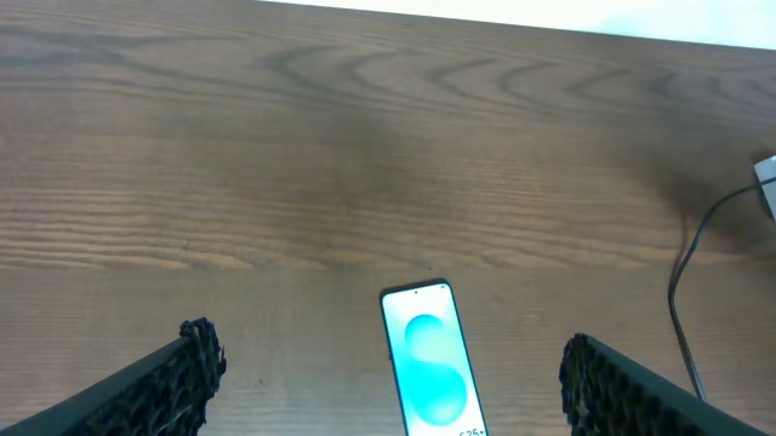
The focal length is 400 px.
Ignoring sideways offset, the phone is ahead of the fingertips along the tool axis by 0.221 metres.
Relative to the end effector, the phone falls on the right.
